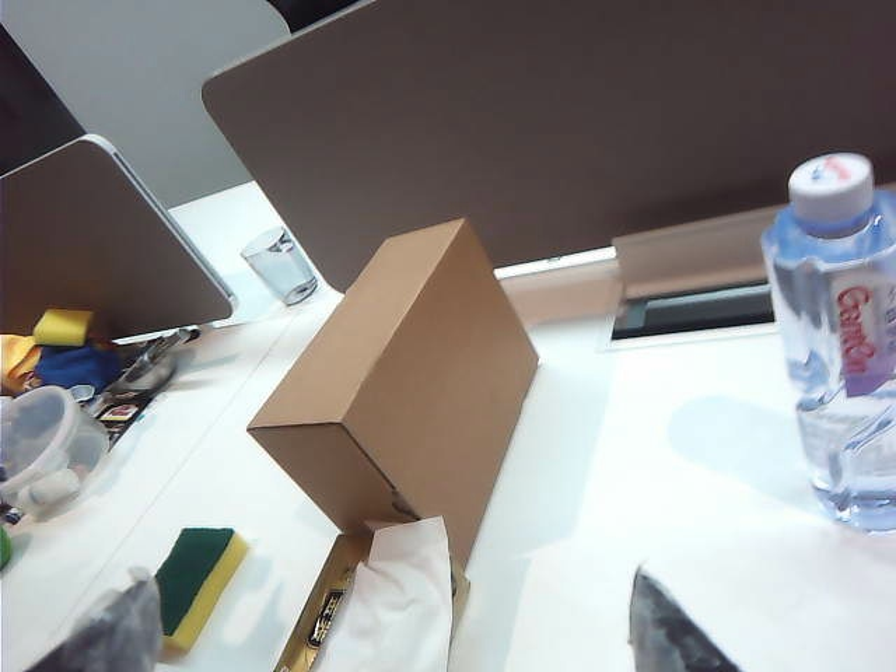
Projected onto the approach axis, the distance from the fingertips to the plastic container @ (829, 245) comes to 0.201 meters.
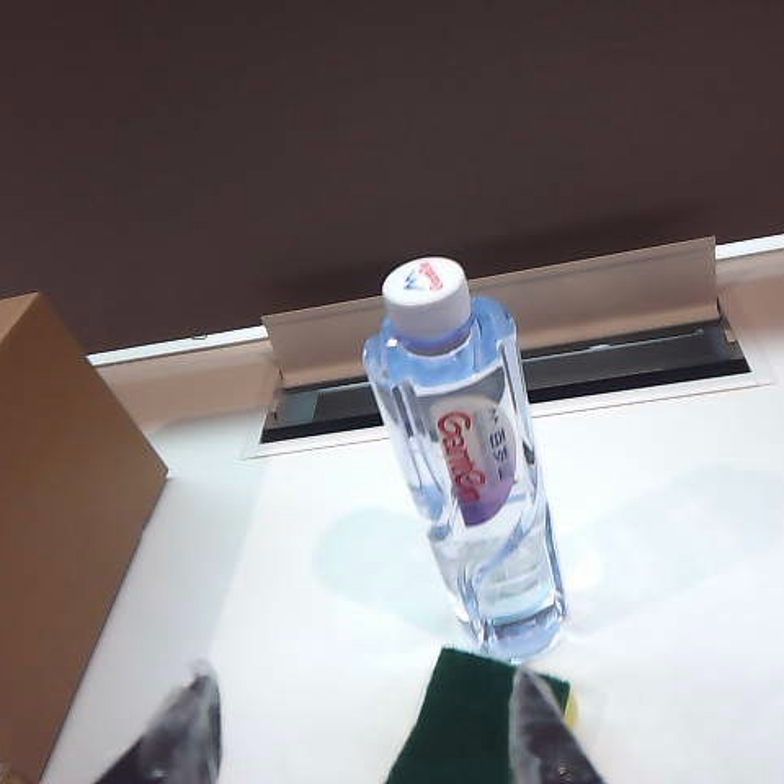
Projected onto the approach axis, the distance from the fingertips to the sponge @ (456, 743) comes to 0.150 meters.
